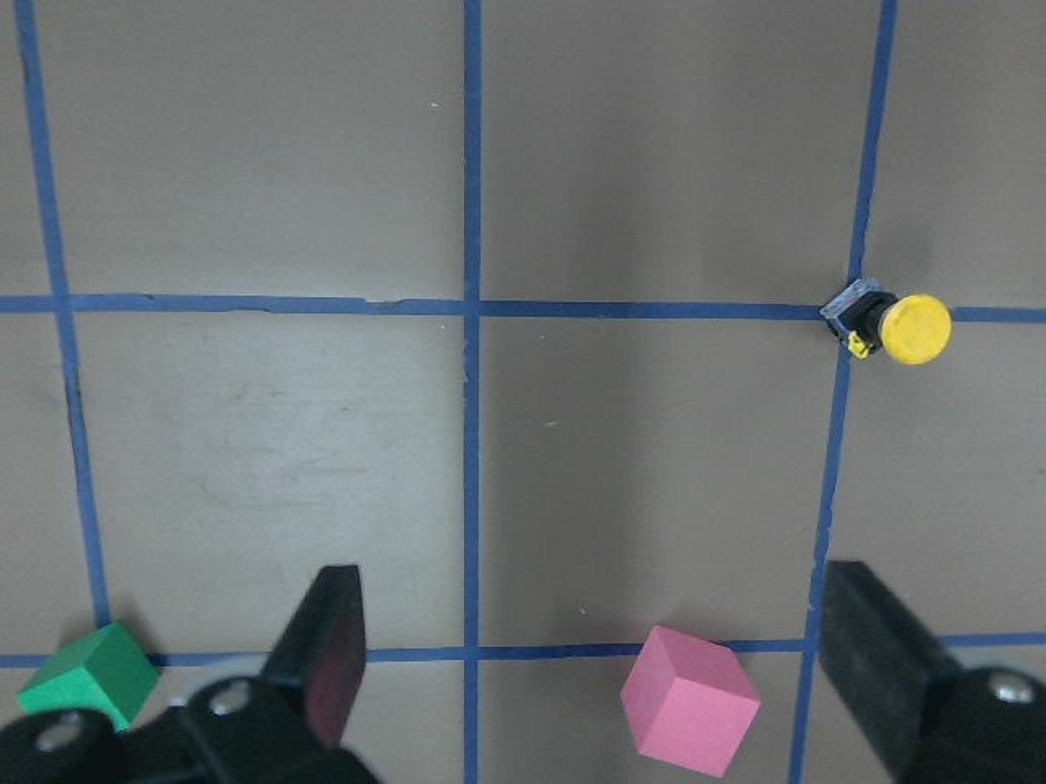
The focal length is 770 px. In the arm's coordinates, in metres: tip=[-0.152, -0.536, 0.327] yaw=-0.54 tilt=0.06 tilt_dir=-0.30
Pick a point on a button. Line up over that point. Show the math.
Button: at (893, 322)
Going straight down, the gripper lands at: (537, 352)
Gap right in the image ~ 0.190 m
Gap up in the image ~ 0.022 m
Image right, in the arm's axes = (cos(yaw), sin(yaw)) = (cos(-0.54), sin(-0.54)) = (0.858, -0.514)
Image up, in the arm's axes = (-sin(yaw), cos(yaw)) = (0.514, 0.858)
Move = gap right * image right + gap up * image up = 0.190 * (0.858, -0.514) + 0.022 * (0.514, 0.858) = (0.174, -0.079) m
Goal = tip + move = (-0.152, -0.536) + (0.174, -0.079) = (0.022, -0.615) m
Length of the move = sqrt(0.174**2 + (-0.079)**2) = 0.191 m
Lined up before the move (within 0.02 m)? 0.191 >= 0.02, so no
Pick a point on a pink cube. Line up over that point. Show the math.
Pink cube: at (692, 719)
Going straight down, the gripper lands at: (537, 352)
Gap right in the image ~ 0.090 m
Gap up in the image ~ -0.227 m
Image right, in the arm's axes = (cos(yaw), sin(yaw)) = (cos(-0.54), sin(-0.54)) = (0.858, -0.514)
Image up, in the arm's axes = (-sin(yaw), cos(yaw)) = (0.514, 0.858)
Move = gap right * image right + gap up * image up = 0.090 * (0.858, -0.514) + (-0.227) * (0.514, 0.858) = (-0.039, -0.241) m
Goal = tip + move = (-0.152, -0.536) + (-0.039, -0.241) = (-0.191, -0.777) m
Length of the move = sqrt((-0.039)**2 + (-0.241)**2) = 0.244 m
Lined up before the move (within 0.02 m)? 0.244 >= 0.02, so no
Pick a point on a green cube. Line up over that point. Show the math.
Green cube: at (90, 678)
Going straight down, the gripper lands at: (537, 352)
Gap right in the image ~ -0.276 m
Gap up in the image ~ -0.186 m
Image right, in the arm's axes = (cos(yaw), sin(yaw)) = (cos(-0.54), sin(-0.54)) = (0.858, -0.514)
Image up, in the arm's axes = (-sin(yaw), cos(yaw)) = (0.514, 0.858)
Move = gap right * image right + gap up * image up = -0.276 * (0.858, -0.514) + (-0.186) * (0.514, 0.858) = (-0.332, -0.018) m
Goal = tip + move = (-0.152, -0.536) + (-0.332, -0.018) = (-0.484, -0.554) m
Length of the move = sqrt((-0.332)**2 + (-0.018)**2) = 0.332 m
Lined up before the move (within 0.02 m)? 0.332 >= 0.02, so no
